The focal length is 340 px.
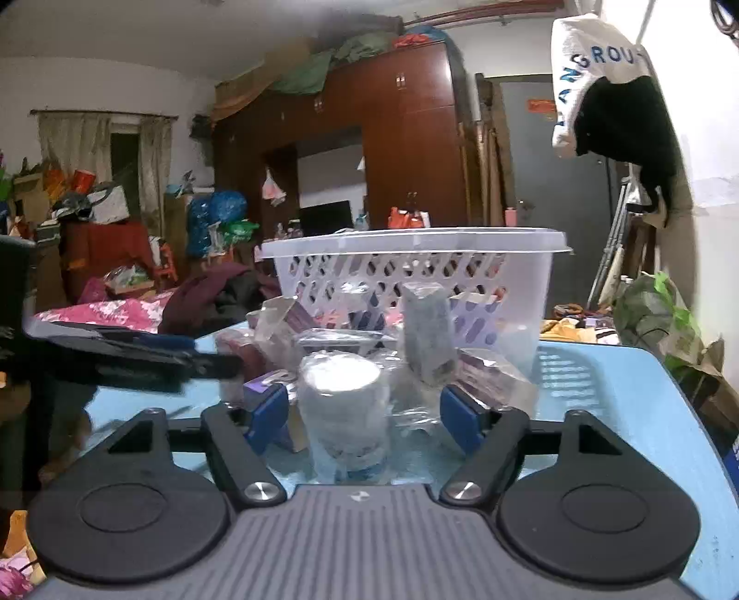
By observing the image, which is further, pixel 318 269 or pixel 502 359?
pixel 318 269

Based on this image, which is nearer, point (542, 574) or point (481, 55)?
point (542, 574)

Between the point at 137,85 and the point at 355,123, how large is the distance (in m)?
2.727

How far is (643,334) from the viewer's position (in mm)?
704

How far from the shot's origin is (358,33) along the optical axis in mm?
2289

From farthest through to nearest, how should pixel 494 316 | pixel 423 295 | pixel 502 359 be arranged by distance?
pixel 494 316, pixel 502 359, pixel 423 295

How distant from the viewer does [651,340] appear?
2.232 feet

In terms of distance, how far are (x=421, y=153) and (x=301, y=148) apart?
1.350 meters

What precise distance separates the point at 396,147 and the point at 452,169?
469 mm

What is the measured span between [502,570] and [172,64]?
15.175 feet

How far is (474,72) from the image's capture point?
7.755 ft

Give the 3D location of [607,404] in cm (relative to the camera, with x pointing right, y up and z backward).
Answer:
(19.1, -7.8, -21.5)

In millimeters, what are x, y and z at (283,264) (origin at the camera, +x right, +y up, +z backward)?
(-79, 41, -322)

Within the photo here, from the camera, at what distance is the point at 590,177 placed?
78.67 inches

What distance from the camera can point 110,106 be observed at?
2.435m

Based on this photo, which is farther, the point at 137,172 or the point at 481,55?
the point at 137,172

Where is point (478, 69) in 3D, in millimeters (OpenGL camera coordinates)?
(974, 2057, -2338)

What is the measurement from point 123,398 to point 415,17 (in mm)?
3473

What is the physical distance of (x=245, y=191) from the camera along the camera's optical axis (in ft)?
10.570

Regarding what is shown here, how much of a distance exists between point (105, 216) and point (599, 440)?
3.387 m

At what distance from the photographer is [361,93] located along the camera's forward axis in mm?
2372

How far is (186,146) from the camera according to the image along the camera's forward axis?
3.309 m

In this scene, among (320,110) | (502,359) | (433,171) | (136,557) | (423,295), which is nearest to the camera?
(136,557)
